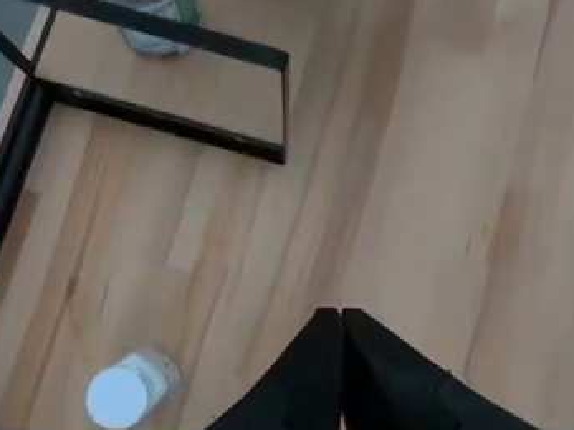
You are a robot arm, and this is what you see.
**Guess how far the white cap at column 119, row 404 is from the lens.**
33.5 centimetres

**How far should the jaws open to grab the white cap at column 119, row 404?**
4.0 centimetres

